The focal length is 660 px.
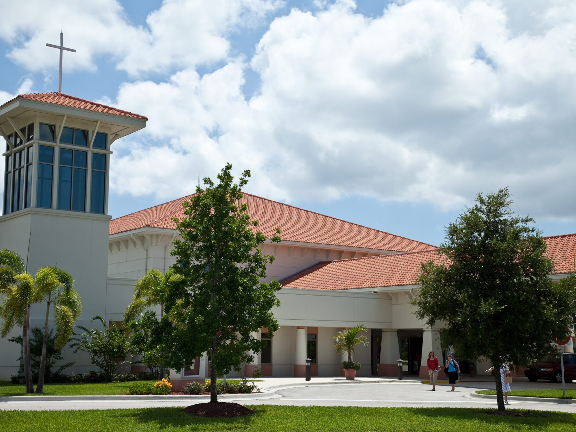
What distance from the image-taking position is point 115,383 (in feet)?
85.6

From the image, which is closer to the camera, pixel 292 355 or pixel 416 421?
pixel 416 421

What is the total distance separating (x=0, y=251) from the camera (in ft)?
74.1

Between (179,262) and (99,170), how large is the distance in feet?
48.9

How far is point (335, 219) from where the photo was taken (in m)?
47.8

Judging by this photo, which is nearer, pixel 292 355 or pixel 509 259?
pixel 509 259

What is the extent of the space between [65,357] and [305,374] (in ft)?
39.2

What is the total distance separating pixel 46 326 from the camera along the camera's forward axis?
74.5 feet

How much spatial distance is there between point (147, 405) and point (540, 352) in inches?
436

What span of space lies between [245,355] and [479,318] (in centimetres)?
621

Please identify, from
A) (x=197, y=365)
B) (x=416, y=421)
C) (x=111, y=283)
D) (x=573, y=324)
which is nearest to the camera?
(x=416, y=421)

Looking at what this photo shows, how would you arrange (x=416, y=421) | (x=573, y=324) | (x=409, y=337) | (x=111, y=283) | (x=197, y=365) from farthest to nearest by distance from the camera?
(x=409, y=337)
(x=111, y=283)
(x=197, y=365)
(x=573, y=324)
(x=416, y=421)

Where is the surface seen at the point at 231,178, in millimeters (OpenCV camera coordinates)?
(-1538, -1001, 17745)

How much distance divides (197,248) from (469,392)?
534 inches

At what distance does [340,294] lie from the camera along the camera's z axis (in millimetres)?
34575

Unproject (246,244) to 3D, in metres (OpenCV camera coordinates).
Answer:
(-1.12, 0.78, 17.72)

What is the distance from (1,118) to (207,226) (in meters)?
17.2

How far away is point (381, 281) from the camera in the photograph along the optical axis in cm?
3592

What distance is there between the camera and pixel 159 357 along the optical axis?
17.2 m

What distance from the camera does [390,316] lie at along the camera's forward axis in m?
35.8

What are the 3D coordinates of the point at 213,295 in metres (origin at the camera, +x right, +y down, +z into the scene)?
(-1.96, 2.08, 17.18)

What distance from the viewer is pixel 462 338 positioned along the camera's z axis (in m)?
17.8
